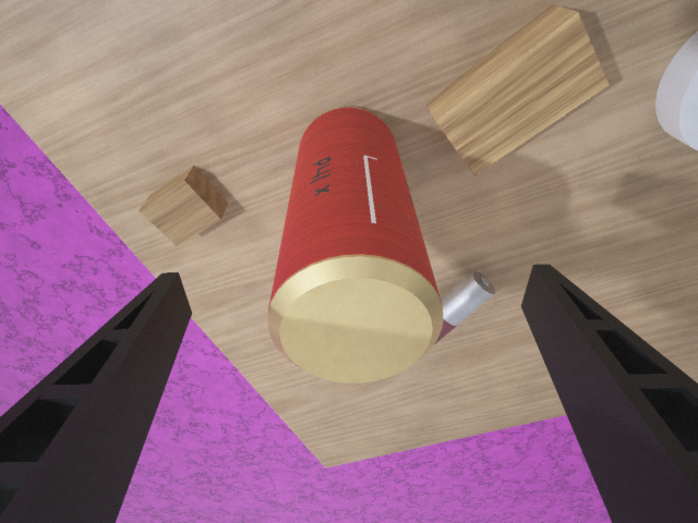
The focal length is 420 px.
Tell me which way, left or right, the TCP should go for the block at [184, 206]. Left
Determine the left-right offset of the block at [519, 88] from the fingertips. Round it. Write numbers in words. Right three inches
from the fingertips, is the battery under 3 inches away No
